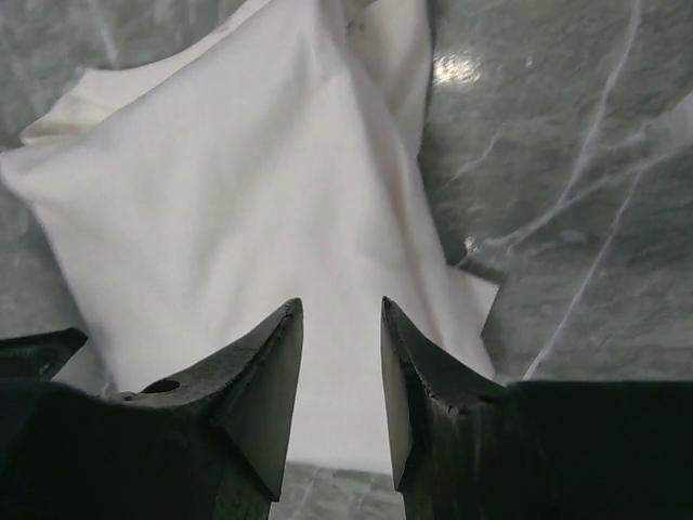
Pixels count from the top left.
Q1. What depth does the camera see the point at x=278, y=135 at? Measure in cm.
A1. Somewhere near 15.9 cm.

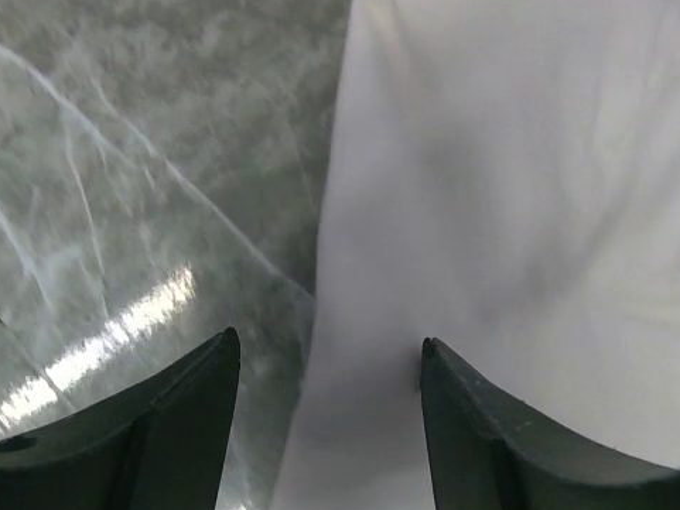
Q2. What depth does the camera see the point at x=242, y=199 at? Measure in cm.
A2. Somewhere near 16.6 cm.

